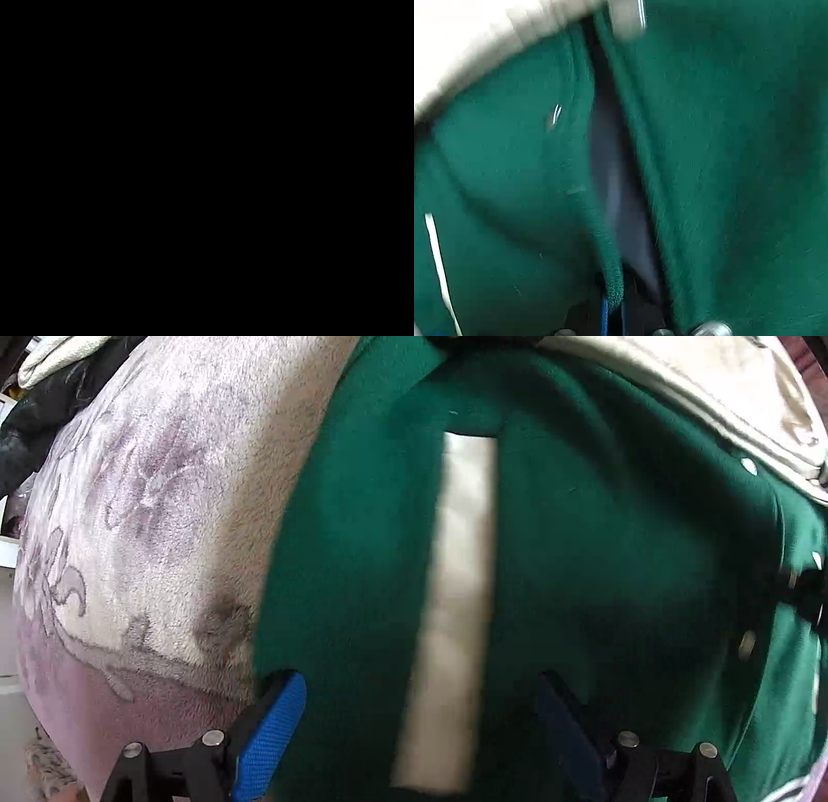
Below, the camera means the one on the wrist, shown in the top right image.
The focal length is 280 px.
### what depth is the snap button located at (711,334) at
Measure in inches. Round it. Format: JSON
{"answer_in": 4}

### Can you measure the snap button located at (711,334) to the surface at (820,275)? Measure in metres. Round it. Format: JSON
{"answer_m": 0.05}

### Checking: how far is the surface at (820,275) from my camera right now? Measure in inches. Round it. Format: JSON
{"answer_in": 3}

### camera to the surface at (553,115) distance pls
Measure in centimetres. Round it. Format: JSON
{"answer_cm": 11}

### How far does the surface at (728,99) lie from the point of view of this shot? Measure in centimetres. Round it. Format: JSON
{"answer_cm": 9}

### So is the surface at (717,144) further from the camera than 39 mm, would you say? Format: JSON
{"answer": true}

